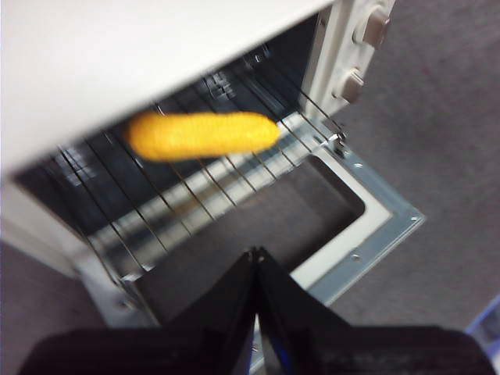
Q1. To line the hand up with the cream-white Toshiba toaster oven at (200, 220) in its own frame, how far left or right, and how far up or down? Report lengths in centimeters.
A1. 6.2 to the left, 9.9 down

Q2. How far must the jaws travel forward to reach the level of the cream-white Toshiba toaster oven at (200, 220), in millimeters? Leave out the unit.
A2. 248

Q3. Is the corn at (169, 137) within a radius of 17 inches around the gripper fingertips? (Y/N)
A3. Y

